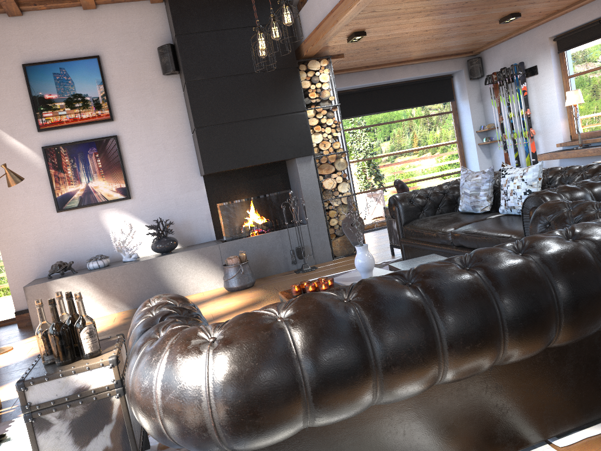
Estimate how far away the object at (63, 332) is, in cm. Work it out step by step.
Edges: (51, 298), (66, 364)
Real size ≈ 29.1 cm
Apparent size = √((66 − 51)² + (364 − 298)²) = 68 px
Focal length ≈ 520 px
Depth = focal length × real size ÷ apparent size = 520 × 29.1 ÷ 68 = 222.5 cm
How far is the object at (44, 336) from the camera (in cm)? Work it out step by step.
Edges: (40, 299), (46, 365)
Real size ≈ 29.0 cm
Apparent size = √((46 − 40)² + (365 − 299)²) = 66 px
Depth = focal length × real size ÷ apparent size = 520 × 29.0 ÷ 66 = 228.5 cm
